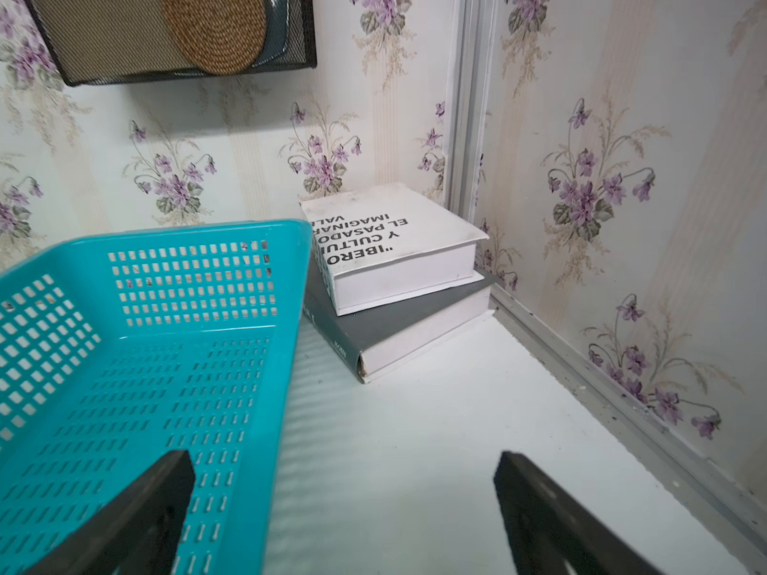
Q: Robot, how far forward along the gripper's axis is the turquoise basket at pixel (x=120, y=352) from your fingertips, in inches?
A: 8.3 in along the approach axis.
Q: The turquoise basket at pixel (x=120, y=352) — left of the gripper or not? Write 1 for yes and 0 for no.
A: 1
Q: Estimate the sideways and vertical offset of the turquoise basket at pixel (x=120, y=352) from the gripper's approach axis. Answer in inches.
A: Move the gripper 9.2 in left and 4.8 in down.
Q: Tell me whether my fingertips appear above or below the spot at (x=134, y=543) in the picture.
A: The fingertips appear above the spot at (x=134, y=543) in the picture.
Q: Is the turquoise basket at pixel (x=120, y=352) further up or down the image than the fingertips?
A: The turquoise basket at pixel (x=120, y=352) is further up in the image.
